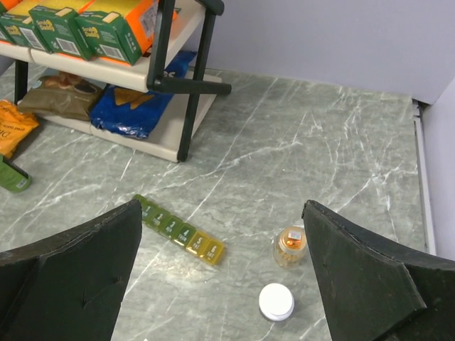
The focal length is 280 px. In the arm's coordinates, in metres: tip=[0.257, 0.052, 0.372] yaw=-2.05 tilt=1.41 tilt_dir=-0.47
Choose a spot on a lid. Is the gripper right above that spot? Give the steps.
Lid: pixel (275, 296)
Where the gripper would land: (248, 292)
Error right in the image ≈ 0.039 m
Error up in the image ≈ -0.016 m
Image right, in the arm's axes = (cos(yaw), sin(yaw)) = (cos(-2.05), sin(-2.05)) = (-0.461, -0.887)
Image up, in the arm's axes = (-sin(yaw), cos(yaw)) = (0.887, -0.461)
Move = error right · image right + error up · image up = 0.039 · (-0.461, -0.887) + (-0.016) · (0.887, -0.461) = (-0.032, -0.027) m
Goal = tip + move = (0.257, 0.052) + (-0.032, -0.027) = (0.225, 0.025) m
Length of the move = √((-0.032)² + (-0.027)²) = 0.042 m
Lined up (within 0.02 m)? 0.042 ≥ 0.02, so no
